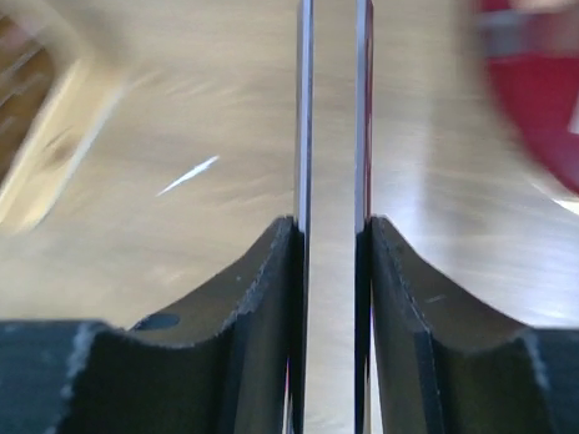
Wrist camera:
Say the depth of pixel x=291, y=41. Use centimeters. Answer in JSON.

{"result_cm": 35.2}

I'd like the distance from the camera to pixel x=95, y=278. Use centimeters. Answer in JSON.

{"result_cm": 44.2}

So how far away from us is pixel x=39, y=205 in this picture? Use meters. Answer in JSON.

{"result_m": 0.441}

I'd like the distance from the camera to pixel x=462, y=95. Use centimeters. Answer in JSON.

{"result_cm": 31.5}

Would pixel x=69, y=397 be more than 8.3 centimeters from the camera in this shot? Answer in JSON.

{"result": false}

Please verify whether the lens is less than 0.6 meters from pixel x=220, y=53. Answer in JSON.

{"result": true}

